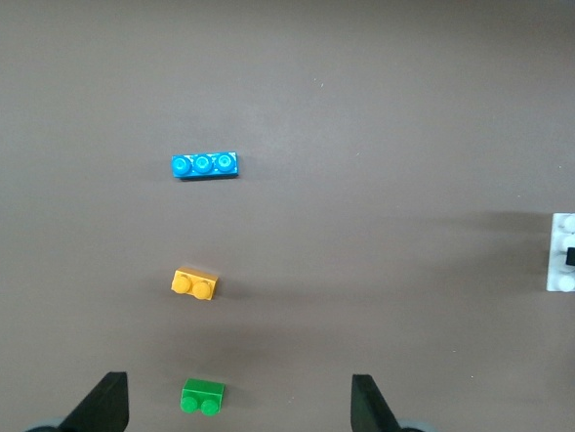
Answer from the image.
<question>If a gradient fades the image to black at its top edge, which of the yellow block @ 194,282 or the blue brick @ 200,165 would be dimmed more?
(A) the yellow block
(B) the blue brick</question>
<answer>(B) the blue brick</answer>
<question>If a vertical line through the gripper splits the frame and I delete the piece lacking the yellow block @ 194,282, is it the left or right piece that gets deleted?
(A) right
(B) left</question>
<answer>(A) right</answer>
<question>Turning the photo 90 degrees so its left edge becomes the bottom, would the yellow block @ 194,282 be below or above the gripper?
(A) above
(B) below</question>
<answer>(B) below</answer>
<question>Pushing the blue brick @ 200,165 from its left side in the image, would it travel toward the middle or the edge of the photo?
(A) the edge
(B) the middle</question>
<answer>(B) the middle</answer>
